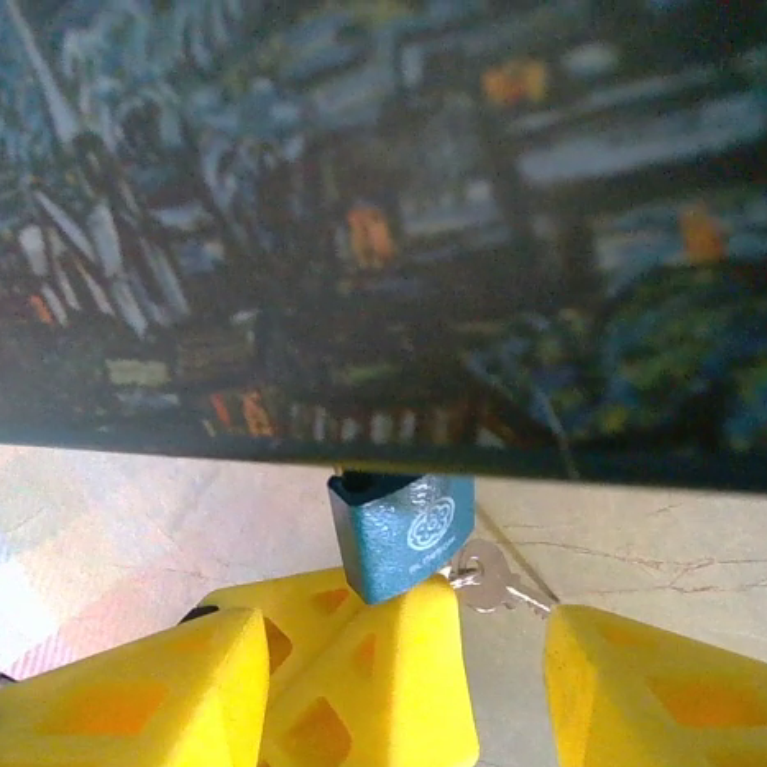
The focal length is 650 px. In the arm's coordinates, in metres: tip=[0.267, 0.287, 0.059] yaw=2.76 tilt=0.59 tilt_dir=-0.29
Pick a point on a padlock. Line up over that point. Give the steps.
Padlock: pixel (404, 532)
Spot straight below the gripper: (454, 576)
Error right in the image ≈ -0.005 m
Error up in the image ≈ 0.011 m
Image right, in the arm's axes = (cos(yaw), sin(yaw)) = (cos(2.76), sin(2.76)) = (-0.928, 0.372)
Image up, in the arm's axes = (-sin(yaw), cos(yaw)) = (-0.372, -0.928)
Move = error right × image right + error up × image up = -0.005 × (-0.928, 0.372) + 0.011 × (-0.372, -0.928) = (0.001, -0.012) m
New position = tip + move = (0.267, 0.287) + (0.001, -0.012) = (0.268, 0.275) m
Length of the move = √(0.001² + (-0.012)²) = 0.012 m
Lined up already (within 0.02 m)? 0.012 < 0.02, so yes
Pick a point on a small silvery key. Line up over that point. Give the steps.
Small silvery key: pixel (486, 578)
Spot straight below the gripper: (454, 576)
Error right in the image ≈ -0.010 m (measured parallel to the ground, though from here the point appears right of the landing spot)
Error up in the image ≈ -0.035 m
Image right, in the arm's axes = (cos(yaw), sin(yaw)) = (cos(2.76), sin(2.76)) = (-0.928, 0.372)
Image up, in the arm's axes = (-sin(yaw), cos(yaw)) = (-0.372, -0.928)
Move = error right × image right + error up × image up = -0.010 × (-0.928, 0.372) + (-0.035) × (-0.372, -0.928) = (0.022, 0.029) m
New position = tip + move = (0.267, 0.287) + (0.022, 0.029) = (0.289, 0.316) m
Length of the move = √(0.022² + 0.029²) = 0.036 m
Lined up already (within 0.02 m)? 0.036 ≥ 0.02, so no
